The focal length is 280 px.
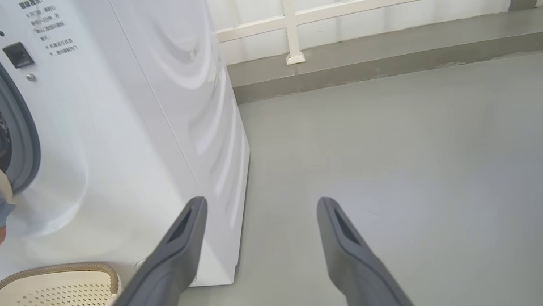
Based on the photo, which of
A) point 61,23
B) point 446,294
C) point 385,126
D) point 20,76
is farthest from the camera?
point 385,126

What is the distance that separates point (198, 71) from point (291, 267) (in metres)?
0.39

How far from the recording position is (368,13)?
110.7 cm

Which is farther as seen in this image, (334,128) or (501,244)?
(334,128)

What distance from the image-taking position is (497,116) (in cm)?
73.6

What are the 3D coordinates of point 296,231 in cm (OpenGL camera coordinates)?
(5.2, -16.6, -57.9)

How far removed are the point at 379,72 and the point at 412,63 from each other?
11.3 centimetres

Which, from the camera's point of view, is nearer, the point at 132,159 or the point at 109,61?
the point at 109,61

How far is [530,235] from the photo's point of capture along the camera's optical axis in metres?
0.47

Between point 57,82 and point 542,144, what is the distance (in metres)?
0.89

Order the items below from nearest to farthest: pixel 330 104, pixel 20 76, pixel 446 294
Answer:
pixel 20 76 < pixel 446 294 < pixel 330 104

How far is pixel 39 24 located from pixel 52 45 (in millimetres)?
18

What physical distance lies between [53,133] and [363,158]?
640 mm

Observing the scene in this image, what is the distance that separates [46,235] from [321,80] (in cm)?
92.5

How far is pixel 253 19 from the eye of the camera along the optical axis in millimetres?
1019

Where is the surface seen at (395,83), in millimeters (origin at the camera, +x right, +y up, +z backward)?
(431, 241, -990)

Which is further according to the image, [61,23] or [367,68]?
[367,68]

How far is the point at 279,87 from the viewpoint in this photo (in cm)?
104.9

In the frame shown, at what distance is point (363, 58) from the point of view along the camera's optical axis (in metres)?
1.02

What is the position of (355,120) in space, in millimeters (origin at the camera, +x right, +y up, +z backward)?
(253, 97, -859)

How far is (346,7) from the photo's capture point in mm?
978

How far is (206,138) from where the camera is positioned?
45.9 cm

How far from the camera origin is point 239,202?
0.62m
